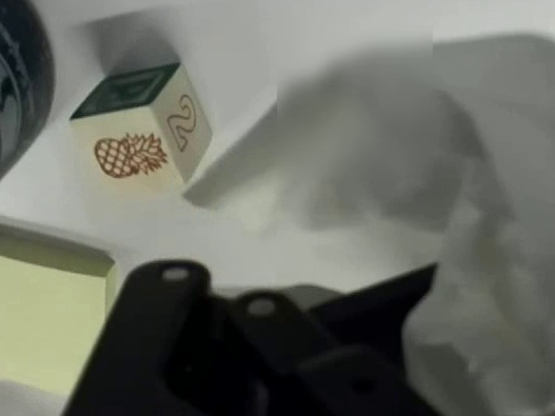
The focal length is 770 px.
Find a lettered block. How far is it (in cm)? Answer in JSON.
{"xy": [141, 124], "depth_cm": 23.8}
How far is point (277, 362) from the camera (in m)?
0.100
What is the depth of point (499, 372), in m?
0.118
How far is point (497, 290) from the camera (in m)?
0.127
